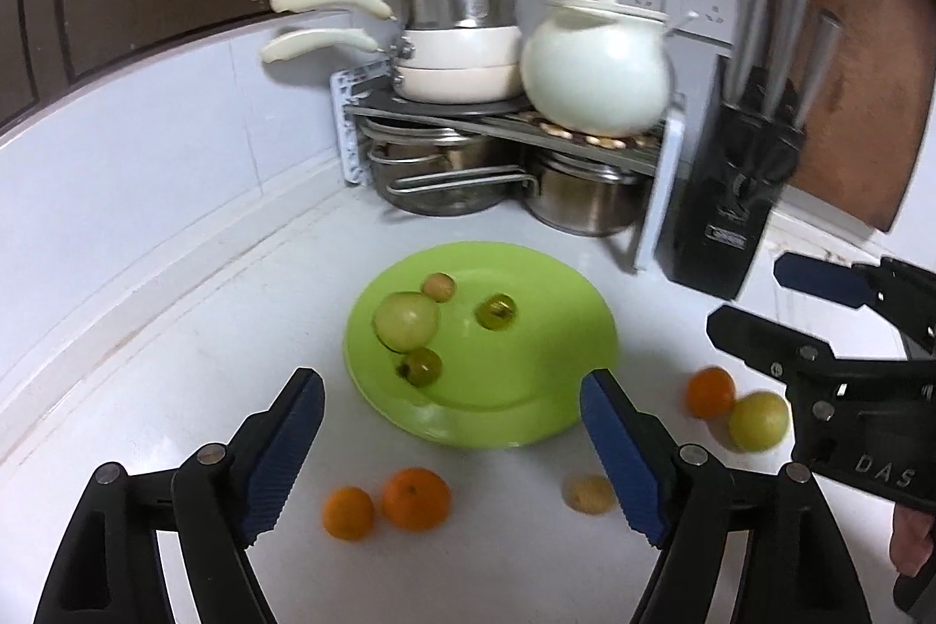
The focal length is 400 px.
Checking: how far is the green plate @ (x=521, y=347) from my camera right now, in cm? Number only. 31.8
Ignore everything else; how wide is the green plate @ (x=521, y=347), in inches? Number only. 8.6
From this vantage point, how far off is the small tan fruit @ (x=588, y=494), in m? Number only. 0.204
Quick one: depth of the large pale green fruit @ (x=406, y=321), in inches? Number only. 11.6
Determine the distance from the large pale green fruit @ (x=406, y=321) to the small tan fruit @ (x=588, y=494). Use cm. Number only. 17.5
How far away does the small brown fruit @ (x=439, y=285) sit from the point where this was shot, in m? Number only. 0.350
